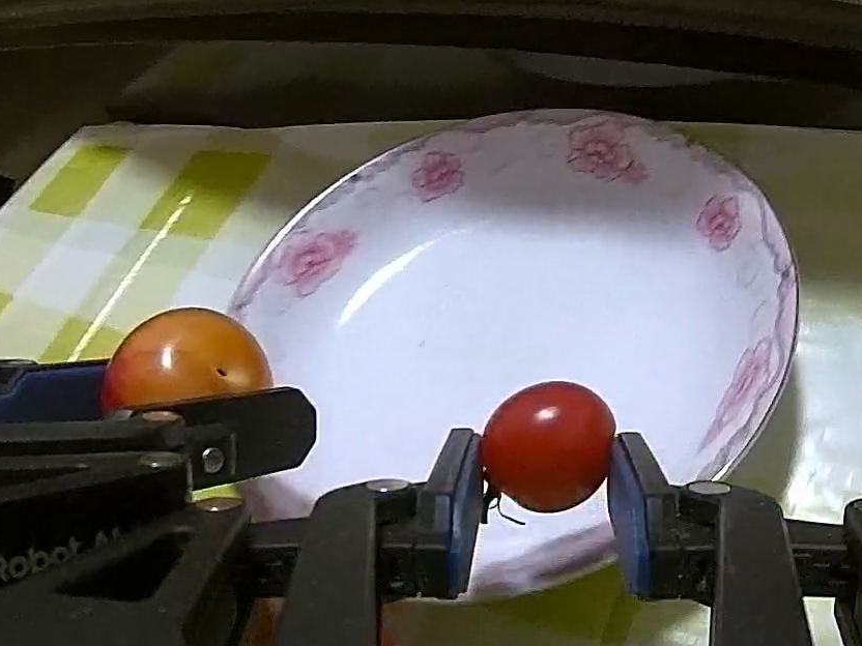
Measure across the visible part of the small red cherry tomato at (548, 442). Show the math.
Real size ≈ 2.4 cm
Edge pixels: (548, 382), (548, 512)
Size in the image = 512 − 382 = 130 px
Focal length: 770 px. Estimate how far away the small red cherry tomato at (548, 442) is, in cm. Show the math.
Distance = focal length × real size / size in the image = 770 × 2.4 / 130 = 14.2 cm
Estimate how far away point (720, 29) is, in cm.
25.7
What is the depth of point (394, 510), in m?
0.100
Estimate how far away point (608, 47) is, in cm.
27.3
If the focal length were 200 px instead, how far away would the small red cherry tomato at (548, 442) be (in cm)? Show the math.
Distance = focal length × real size / size in the image = 200 × 2.4 / 130 = 3.7 cm
